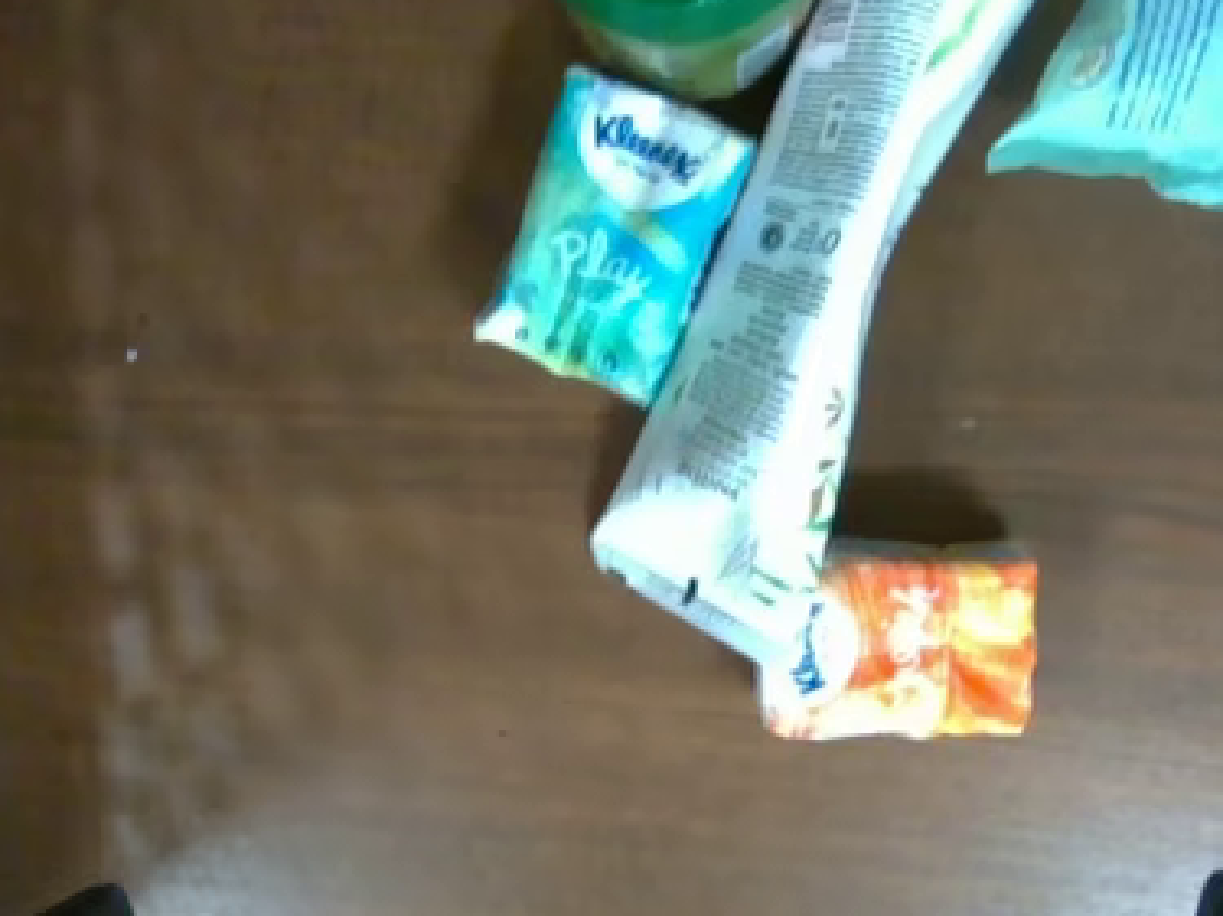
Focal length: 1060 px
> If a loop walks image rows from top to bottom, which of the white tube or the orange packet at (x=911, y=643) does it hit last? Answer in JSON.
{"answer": "the orange packet"}
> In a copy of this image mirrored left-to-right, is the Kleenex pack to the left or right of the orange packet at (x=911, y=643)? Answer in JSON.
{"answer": "right"}
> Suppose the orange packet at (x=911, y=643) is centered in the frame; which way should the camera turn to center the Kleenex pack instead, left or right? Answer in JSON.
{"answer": "left"}
